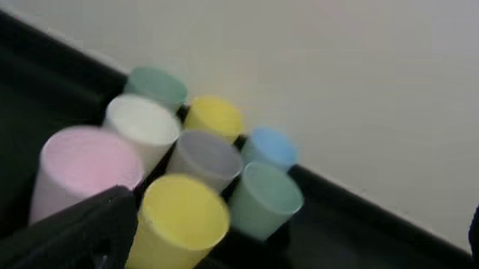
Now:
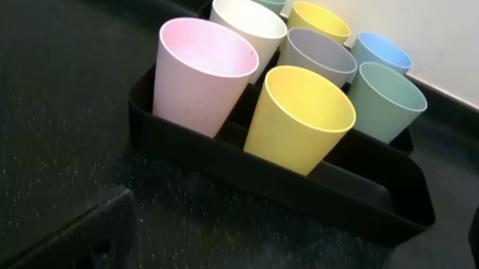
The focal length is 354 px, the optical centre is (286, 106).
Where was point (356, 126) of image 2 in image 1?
[236, 227]
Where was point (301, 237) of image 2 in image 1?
out of view
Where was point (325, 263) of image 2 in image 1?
out of view
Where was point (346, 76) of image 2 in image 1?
[230, 179]
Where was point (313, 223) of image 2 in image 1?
out of view
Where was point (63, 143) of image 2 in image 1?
out of view
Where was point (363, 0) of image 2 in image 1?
[261, 97]
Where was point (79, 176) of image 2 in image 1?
out of view
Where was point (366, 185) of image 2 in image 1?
out of view
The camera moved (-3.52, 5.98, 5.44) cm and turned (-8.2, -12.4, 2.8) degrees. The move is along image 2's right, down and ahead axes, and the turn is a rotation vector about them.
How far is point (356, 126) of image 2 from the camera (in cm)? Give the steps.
Same point in image 1: (236, 227)
Lens distortion: small
Corrected for the turn = (236, 227) rotated by (8.2, 12.4, -2.8) degrees = (318, 172)
Shift in y = 172 - 126 = 46 px
Pixels from centre = 172 - 106 = 66 px
Depth = (focal length * move down - pixels from centre * move ahead) / shift = (354 * 5.98 - 66 * 5.44) / 46 = (2116.92 - 359.04) / 46 = 1757.88 / 46 = 38.2 cm
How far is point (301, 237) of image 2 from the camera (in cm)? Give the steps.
Same point in image 1: out of view, so can't triangulate
Depth ≈ 28.2 cm
